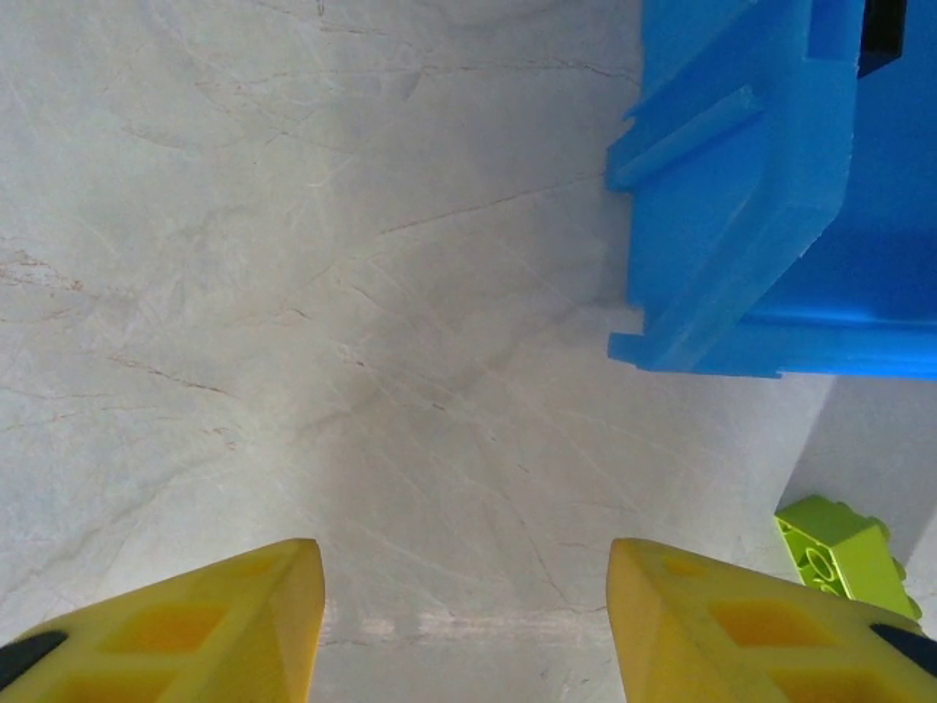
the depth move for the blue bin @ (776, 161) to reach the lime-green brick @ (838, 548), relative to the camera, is farther
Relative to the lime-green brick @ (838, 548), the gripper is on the left.
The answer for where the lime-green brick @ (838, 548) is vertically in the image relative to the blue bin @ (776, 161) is down.
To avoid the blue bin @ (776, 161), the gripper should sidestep left.
